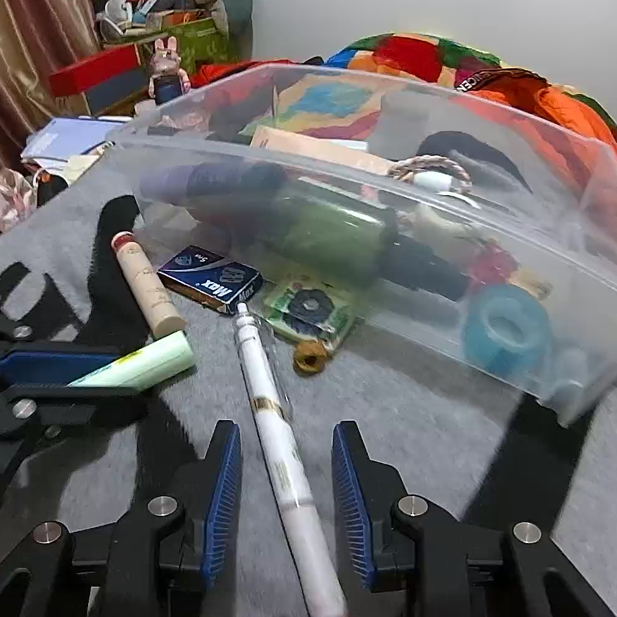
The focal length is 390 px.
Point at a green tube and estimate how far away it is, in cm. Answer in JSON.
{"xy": [150, 362], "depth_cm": 14.5}
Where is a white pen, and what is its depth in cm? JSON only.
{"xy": [281, 455], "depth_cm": 12.3}
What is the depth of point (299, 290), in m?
0.169
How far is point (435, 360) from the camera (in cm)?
15.6
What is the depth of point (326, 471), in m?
0.128
